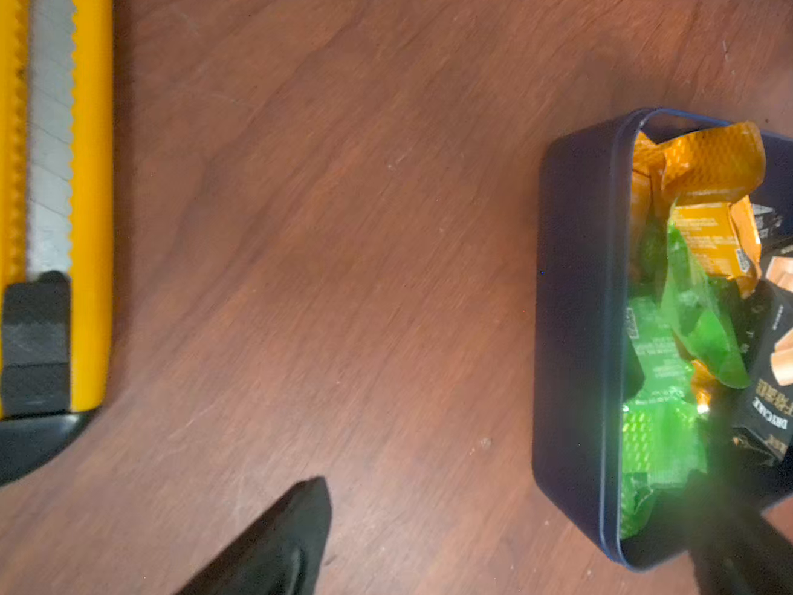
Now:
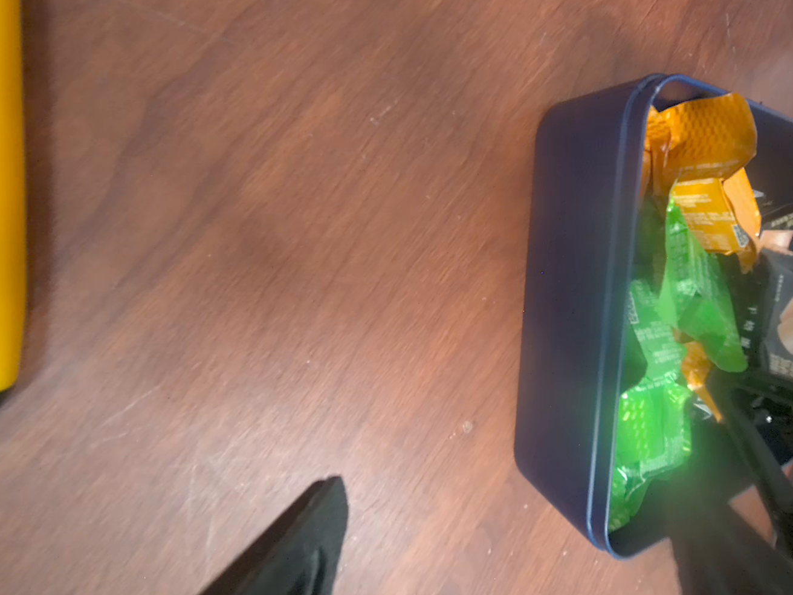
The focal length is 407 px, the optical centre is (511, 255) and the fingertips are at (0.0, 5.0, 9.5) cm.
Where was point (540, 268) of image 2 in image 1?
[547, 290]
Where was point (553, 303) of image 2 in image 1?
[560, 323]
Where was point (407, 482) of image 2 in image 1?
[429, 496]
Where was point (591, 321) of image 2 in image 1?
[594, 339]
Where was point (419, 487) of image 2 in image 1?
[441, 501]
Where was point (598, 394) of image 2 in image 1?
[603, 406]
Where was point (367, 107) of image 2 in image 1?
[385, 156]
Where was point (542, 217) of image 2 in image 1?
[547, 242]
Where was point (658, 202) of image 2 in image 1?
[660, 224]
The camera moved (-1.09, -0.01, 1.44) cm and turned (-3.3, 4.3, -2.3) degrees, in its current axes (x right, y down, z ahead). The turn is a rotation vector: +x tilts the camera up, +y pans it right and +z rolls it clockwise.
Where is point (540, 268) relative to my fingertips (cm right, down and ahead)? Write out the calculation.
In image 1: (547, 290)
Lens distortion: small
Without the rotation = (547, 290) rotated by (3.3, -4.3, 2.3) degrees = (515, 267)
Disparity in x = 515 − 540 = -25 px
Pixels from centre = 515 − 511 = 4 px
Depth = (focal length × move right − pixels from centre × move ahead) ÷ disparity = (407 × (-1.09) − 4 × 1.44) ÷ (-25) = (-443.63 − 5.76) ÷ (-25) = -449.39 ÷ (-25) = 18.0 cm
Right of the camera = (x − centre x) × depth ÷ focal length = (540 − 511) × 18.0 ÷ 407 = 1.3 cm
Down from the camera = (y − centre y) × depth ÷ focal length = (268 − 255) × 18.0 ÷ 407 = 0.6 cm
From the fingertips = (right, down, depth) − fingertips = (1.3, 0.6, 18.0) − (0.0, 5.0, 9.5) = (1.3, -4.4, 8.5) cm
Is that point where the fingertips would close? no
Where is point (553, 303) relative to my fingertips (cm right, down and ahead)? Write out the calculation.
In image 1: (560, 323)
Lens distortion: small
Without the rotation = (560, 323) rotated by (3.3, -4.3, 2.3) degrees = (527, 300)
Disparity in x = 527 − 553 = -26 px
Pixels from centre = 527 − 511 = 16 px
Depth = (focal length × move right − pixels from centre × move ahead) ÷ disparity = (407 × (-1.09) − 16 × 1.44) ÷ (-26) = (-443.63 − 23.04) ÷ (-26) = -466.67 ÷ (-26) = 17.9 cm
Right of the camera = (x − centre x) × depth ÷ focal length = (553 − 511) × 17.9 ÷ 407 = 1.8 cm
Down from the camera = (y − centre y) × depth ÷ focal length = (303 − 255) × 17.9 ÷ 407 = 2.1 cm
From the fingertips = (right, down, depth) − fingertips = (1.8, 2.1, 17.9) − (0.0, 5.0, 9.5) = (1.8, -2.9, 8.4) cm
Is that point where the fingertips would close? no
